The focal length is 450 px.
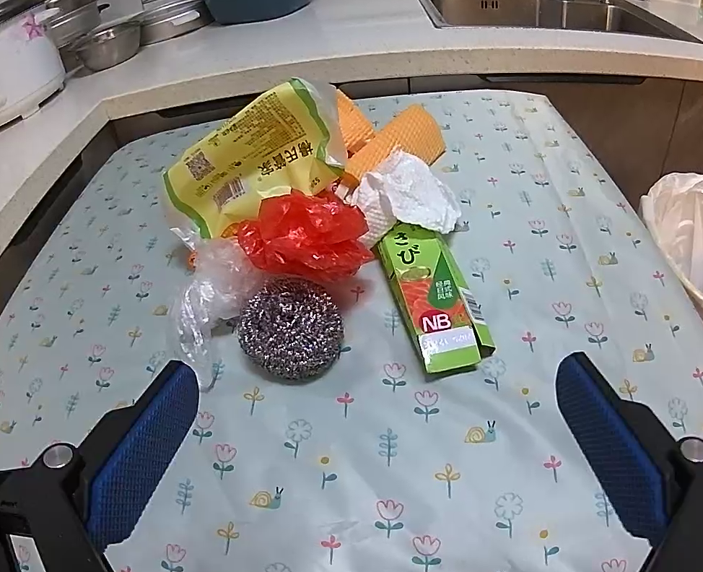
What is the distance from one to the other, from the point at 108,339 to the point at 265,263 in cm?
18.1

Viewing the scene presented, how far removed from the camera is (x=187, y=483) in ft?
0.841

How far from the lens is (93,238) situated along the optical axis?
1.528 ft

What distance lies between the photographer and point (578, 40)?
22.15 inches

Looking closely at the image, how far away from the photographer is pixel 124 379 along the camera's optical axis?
322 mm

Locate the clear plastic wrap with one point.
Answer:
(207, 303)

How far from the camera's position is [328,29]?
68.3 centimetres

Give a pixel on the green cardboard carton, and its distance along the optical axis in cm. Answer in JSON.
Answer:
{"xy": [434, 300], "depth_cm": 30.9}

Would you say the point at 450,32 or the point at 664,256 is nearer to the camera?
the point at 664,256

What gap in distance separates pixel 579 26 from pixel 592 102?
0.468 meters

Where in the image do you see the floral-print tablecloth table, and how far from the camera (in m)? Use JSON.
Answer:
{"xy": [373, 484], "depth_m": 0.247}

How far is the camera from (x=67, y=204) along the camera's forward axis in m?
0.535

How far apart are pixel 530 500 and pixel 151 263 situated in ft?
1.271

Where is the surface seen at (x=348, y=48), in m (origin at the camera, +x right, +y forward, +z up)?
(-0.007, 0.592, 0.350)

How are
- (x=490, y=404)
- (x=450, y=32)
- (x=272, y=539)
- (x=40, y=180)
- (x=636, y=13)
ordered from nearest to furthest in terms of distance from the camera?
1. (x=272, y=539)
2. (x=490, y=404)
3. (x=40, y=180)
4. (x=450, y=32)
5. (x=636, y=13)

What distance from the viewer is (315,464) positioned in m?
0.260

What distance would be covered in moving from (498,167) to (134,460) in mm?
451

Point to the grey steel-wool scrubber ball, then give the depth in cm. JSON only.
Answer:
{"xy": [290, 332], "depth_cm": 29.1}

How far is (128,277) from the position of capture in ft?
1.333

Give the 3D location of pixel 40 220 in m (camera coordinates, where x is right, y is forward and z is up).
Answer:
(-0.415, 0.481, 0.072)

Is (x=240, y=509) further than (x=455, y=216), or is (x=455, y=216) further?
(x=455, y=216)
